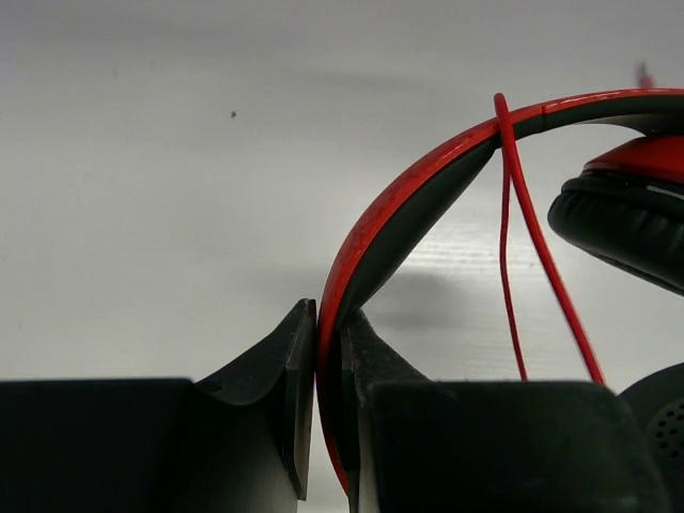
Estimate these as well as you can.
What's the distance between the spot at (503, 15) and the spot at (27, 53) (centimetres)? 39.8 centimetres
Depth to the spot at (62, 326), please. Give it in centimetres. 30.9 centimetres
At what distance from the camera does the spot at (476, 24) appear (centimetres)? 35.6 centimetres
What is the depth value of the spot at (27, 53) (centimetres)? 33.5 centimetres
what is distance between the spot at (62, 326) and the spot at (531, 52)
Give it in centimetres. 43.7 centimetres
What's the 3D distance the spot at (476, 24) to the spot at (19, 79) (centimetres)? 37.9 centimetres
